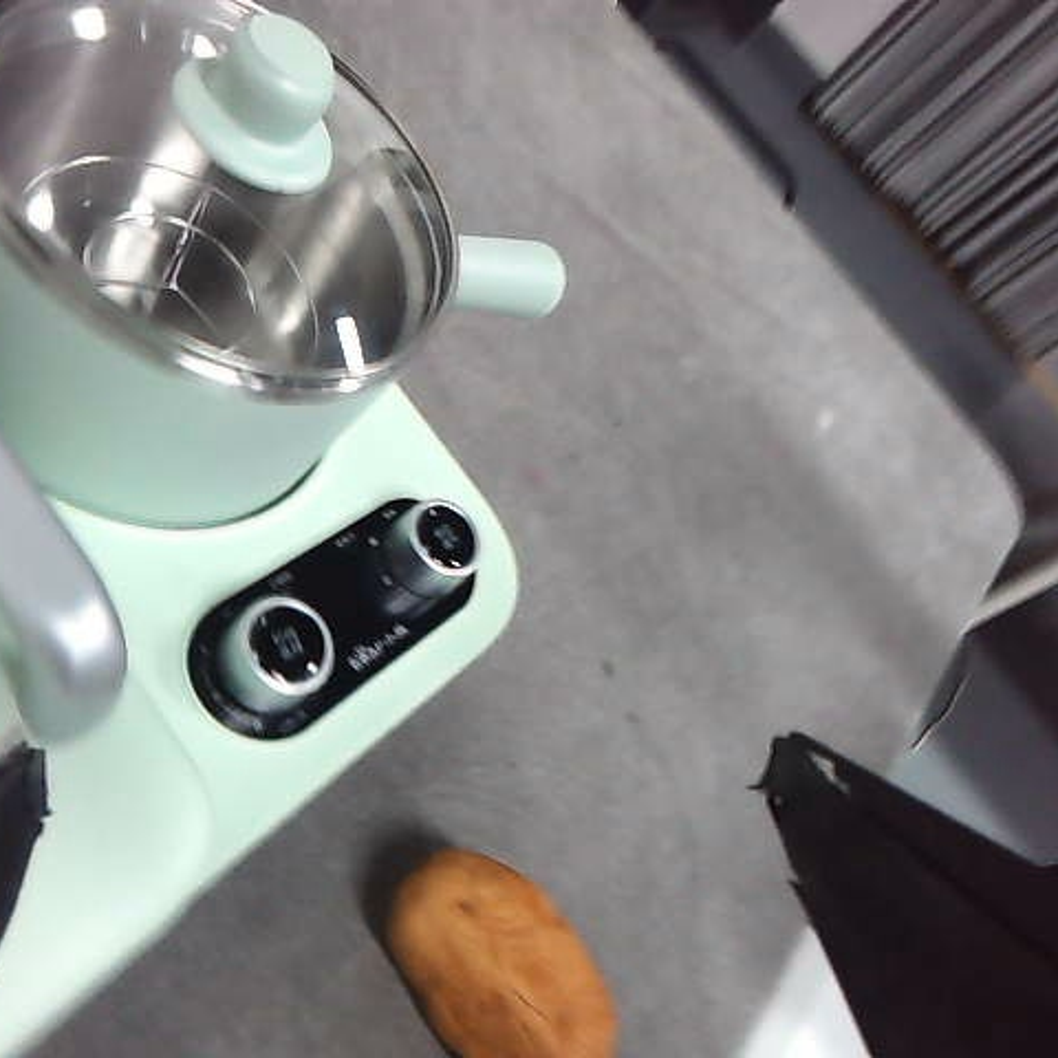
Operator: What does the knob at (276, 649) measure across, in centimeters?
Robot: 3.8 cm.
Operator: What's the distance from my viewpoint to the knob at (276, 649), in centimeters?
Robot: 31.7 cm.
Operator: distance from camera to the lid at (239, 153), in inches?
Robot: 11.1 in.
